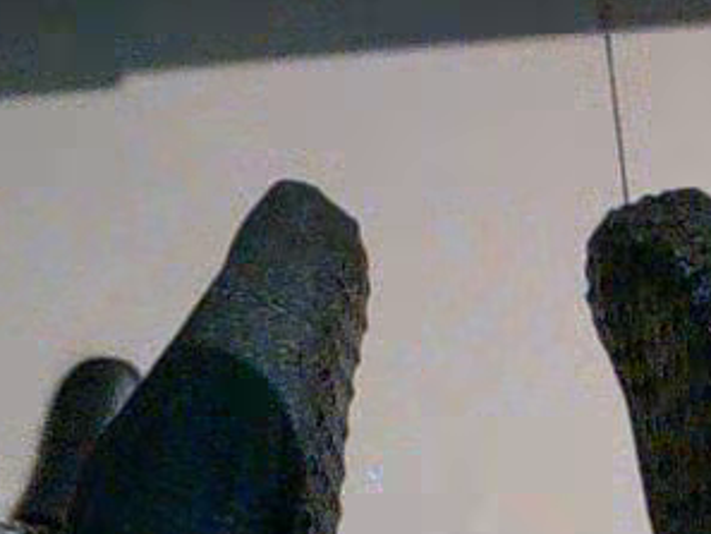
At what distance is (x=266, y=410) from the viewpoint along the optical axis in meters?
0.07

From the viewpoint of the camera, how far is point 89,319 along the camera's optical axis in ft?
2.27

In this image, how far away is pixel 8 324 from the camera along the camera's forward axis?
2.300 ft

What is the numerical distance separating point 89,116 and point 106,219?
0.255 feet

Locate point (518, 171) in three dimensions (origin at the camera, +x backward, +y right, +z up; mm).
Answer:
(-664, 113, 67)

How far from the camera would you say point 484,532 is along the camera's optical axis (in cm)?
64.0

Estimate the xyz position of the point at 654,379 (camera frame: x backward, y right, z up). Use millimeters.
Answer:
(-87, 27, -10)

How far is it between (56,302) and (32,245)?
0.05 metres

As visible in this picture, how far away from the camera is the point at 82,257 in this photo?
698 mm

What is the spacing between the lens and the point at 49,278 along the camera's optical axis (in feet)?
2.30

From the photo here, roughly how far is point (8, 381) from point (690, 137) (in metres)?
0.50

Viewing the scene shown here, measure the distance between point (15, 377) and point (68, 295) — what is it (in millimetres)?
64

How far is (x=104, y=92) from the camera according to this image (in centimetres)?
70.9

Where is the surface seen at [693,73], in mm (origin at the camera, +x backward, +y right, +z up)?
(-651, 236, 135)

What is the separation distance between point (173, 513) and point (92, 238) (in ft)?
2.17

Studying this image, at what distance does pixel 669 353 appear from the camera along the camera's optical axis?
0.272 feet

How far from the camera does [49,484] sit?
0.68 m
